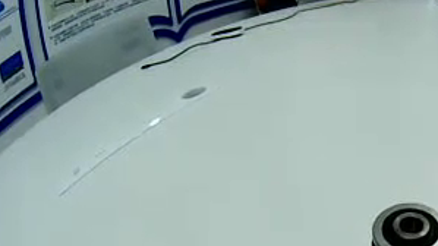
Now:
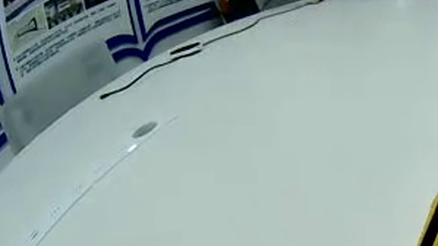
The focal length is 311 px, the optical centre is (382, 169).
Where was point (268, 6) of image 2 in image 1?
[303, 1]
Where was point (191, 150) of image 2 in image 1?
[241, 110]
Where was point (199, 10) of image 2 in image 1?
[236, 0]
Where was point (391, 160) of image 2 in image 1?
[417, 127]
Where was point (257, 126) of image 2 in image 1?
[302, 96]
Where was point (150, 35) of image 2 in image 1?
[185, 19]
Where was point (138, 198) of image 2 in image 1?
[190, 143]
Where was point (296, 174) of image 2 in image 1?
[337, 132]
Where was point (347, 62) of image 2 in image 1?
[382, 53]
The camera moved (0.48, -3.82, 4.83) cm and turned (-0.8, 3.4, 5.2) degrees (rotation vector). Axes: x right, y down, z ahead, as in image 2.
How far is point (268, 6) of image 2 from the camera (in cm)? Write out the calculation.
Same point in image 1: (303, 1)
Lens distortion: too large to triangulate
Depth ≈ 131.8 cm
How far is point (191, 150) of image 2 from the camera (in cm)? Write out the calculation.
Same point in image 1: (241, 110)
Lens distortion: too large to triangulate
Depth ≈ 27.4 cm
